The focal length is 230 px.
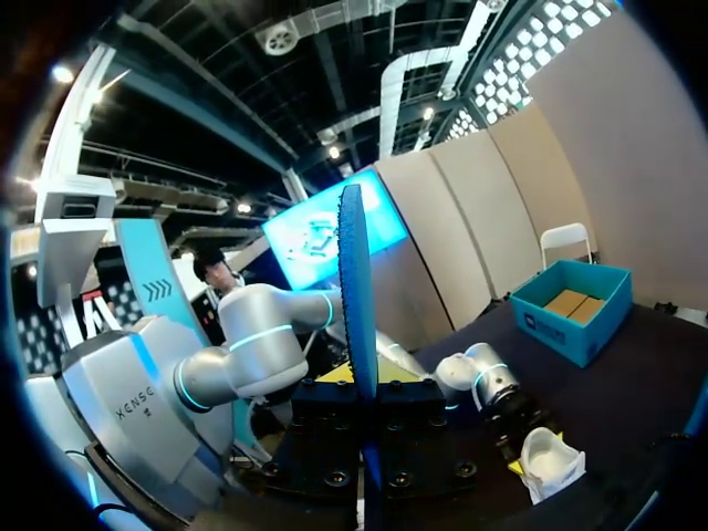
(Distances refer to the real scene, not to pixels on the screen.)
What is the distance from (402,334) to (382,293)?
45.6cm

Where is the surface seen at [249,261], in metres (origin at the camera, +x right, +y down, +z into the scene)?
(-1.322, -0.114, 2.321)

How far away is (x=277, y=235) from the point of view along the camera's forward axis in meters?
1.79

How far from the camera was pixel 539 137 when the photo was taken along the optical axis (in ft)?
4.69

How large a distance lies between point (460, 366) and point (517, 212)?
2.34 m

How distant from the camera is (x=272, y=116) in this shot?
11.562 feet

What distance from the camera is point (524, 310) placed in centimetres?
63.6

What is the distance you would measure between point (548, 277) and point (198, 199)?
19.068 ft

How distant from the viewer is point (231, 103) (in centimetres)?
261.0

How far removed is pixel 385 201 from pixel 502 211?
4.335 feet

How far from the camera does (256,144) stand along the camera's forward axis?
3951 millimetres

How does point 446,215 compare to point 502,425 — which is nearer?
point 502,425

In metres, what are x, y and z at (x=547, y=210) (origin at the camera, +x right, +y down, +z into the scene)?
(1.812, -0.627, 1.819)

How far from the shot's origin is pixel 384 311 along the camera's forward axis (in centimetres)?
214.6

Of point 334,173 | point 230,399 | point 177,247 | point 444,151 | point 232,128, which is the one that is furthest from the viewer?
point 334,173

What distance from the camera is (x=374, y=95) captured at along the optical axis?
4044 millimetres

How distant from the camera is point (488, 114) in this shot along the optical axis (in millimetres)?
3884

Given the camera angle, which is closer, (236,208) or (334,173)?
(236,208)

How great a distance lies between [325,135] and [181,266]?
13.563 feet

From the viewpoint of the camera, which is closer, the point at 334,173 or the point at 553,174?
the point at 553,174

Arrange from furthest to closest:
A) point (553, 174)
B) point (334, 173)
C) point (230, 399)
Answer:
point (334, 173), point (553, 174), point (230, 399)

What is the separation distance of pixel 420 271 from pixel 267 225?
1.37 metres

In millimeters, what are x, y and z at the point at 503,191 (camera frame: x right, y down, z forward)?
(1441, -862, 2105)
